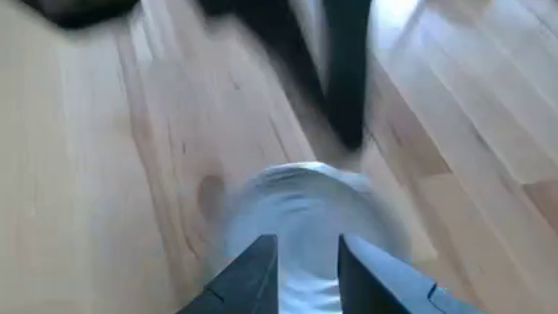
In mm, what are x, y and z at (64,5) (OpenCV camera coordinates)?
(-67, -47, 134)

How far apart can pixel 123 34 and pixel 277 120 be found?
0.118 metres

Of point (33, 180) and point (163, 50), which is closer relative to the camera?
point (33, 180)

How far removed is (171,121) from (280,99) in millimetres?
72

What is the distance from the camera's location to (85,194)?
0.200m

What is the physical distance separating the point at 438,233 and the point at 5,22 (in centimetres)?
28.8

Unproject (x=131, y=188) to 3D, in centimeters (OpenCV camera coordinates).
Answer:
(-7.3, 1.6, 20.8)

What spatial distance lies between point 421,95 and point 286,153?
12.7 centimetres

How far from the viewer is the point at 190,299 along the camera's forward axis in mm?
180

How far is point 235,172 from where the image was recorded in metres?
0.229

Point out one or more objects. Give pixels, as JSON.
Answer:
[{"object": "silver-lidded tin", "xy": [297, 250]}]

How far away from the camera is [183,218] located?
204mm

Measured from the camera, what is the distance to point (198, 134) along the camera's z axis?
24.0 cm

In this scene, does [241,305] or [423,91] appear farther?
[423,91]

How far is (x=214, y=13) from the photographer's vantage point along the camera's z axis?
0.462ft

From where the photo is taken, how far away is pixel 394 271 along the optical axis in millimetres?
80

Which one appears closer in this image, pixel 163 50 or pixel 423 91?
pixel 163 50

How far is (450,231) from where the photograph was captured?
238mm
